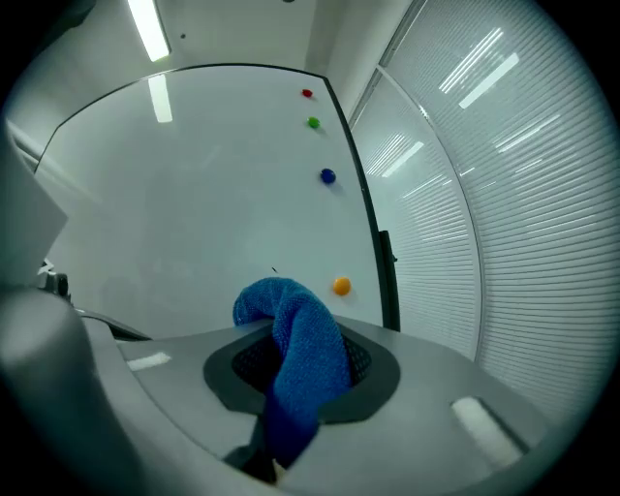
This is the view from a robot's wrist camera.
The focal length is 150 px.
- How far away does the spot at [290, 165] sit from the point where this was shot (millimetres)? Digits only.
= 239
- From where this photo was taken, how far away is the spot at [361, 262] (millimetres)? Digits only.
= 249
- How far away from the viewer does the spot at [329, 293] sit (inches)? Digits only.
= 9.0
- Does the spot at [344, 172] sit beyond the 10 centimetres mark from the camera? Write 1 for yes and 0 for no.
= 1
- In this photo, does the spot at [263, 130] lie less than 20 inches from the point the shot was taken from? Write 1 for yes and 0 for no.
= 1
